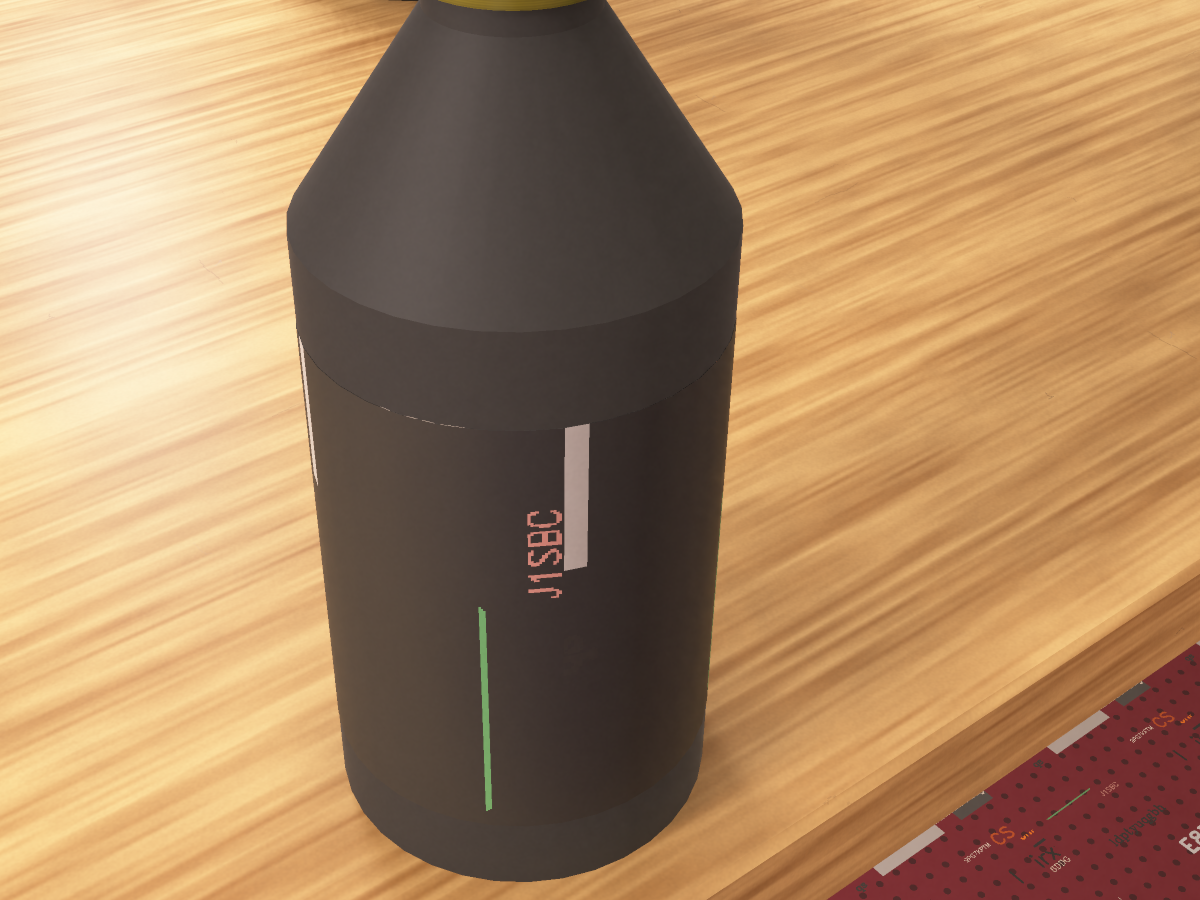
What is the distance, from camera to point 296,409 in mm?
408

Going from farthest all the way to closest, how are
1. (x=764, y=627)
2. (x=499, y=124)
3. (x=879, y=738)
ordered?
1. (x=764, y=627)
2. (x=879, y=738)
3. (x=499, y=124)

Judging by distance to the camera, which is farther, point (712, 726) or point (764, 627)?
point (764, 627)

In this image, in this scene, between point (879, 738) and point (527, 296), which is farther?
point (879, 738)

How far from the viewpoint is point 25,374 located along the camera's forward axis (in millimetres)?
418

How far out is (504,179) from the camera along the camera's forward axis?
22.2 cm

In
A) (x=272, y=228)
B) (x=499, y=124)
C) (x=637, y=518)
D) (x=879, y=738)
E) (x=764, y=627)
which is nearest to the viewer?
(x=499, y=124)

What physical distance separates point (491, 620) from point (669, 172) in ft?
0.243

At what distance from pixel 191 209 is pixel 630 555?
281 mm

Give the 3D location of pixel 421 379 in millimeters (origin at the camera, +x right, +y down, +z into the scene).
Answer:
(-25, -10, 231)

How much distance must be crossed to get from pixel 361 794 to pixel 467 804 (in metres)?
0.029

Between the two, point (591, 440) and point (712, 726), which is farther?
point (712, 726)

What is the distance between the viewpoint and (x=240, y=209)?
1.605 ft

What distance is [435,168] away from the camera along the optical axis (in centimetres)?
22.4

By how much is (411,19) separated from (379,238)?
32mm

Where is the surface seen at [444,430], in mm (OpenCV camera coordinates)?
(-22, -3, 235)

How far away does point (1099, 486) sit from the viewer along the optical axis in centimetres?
38.8

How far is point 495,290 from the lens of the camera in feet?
0.733

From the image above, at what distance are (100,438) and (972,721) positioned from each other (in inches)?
8.42

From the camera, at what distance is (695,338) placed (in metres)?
0.239

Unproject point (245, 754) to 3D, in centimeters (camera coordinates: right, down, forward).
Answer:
(-6.8, 5.8, 31.6)

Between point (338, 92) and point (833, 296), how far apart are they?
199 mm

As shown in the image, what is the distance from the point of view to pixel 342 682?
0.290 metres
